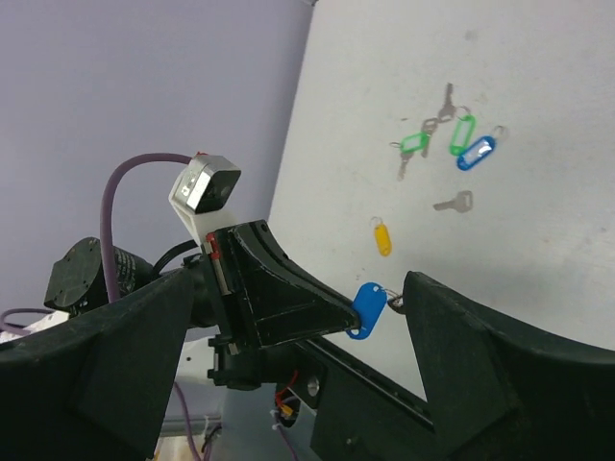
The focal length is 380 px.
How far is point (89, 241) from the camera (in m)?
0.29
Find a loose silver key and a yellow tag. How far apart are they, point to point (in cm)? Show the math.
Loose silver key: at (454, 202), depth ≈ 43.2 cm
Yellow tag: at (383, 237), depth ≈ 52.2 cm
Difference in the image plane ≈ 7.5 cm
Depth difference = 52.2 - 43.2 = 9.0 cm
Total distance = √(difference in the image plane² + depth difference²) = √(7.5² + 9.0²) = 11.7 cm
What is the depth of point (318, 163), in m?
0.73
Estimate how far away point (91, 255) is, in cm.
27.9
